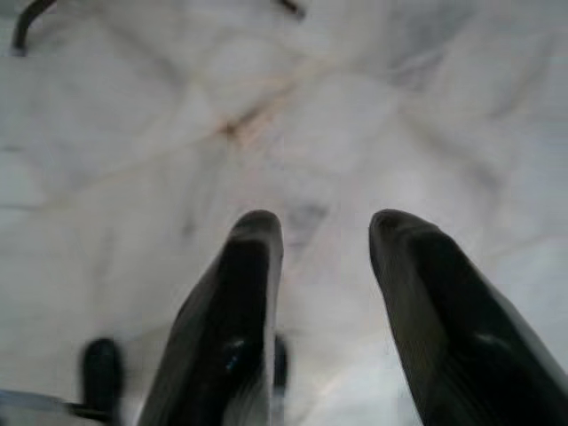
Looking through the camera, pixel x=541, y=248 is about 76.2 cm away.
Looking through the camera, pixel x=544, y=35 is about 81.0 cm away.
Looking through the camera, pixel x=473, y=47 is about 81.3 cm away.
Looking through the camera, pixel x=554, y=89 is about 79.1 cm away.
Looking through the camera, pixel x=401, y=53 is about 81.7 cm away.
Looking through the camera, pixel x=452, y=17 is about 82.8 cm away.
